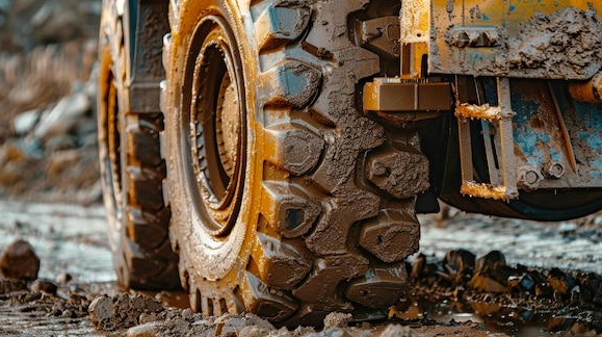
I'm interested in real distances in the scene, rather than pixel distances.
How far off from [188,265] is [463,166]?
150cm

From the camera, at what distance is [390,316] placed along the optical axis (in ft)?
14.5

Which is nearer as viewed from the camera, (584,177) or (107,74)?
(584,177)

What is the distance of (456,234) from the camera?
24.3ft

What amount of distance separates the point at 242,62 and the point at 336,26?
0.46 metres

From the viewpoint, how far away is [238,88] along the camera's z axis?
13.0 feet

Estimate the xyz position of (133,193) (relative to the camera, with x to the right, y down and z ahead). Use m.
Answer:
(-0.85, 0.13, 5.66)

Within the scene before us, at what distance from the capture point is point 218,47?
166 inches

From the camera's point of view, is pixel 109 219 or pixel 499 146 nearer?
pixel 499 146

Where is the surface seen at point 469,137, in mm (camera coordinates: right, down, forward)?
(514, -94, 3379)

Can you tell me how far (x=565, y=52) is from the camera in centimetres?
319

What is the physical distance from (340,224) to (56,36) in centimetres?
1710

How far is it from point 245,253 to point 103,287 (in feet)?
7.71

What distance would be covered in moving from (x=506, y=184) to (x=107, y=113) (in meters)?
3.81

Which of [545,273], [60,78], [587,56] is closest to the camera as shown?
[587,56]

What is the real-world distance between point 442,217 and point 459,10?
5267 mm

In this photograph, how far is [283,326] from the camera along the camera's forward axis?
12.1 feet

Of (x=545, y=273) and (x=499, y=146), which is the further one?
(x=545, y=273)

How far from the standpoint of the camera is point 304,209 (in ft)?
11.5

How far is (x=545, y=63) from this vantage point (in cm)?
318

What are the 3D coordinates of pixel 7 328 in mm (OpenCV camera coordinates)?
(-1164, 634, 4416)

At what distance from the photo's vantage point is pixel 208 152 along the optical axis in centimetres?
455

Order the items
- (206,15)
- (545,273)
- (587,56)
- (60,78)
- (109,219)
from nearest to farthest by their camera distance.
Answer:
(587,56) → (206,15) → (545,273) → (109,219) → (60,78)
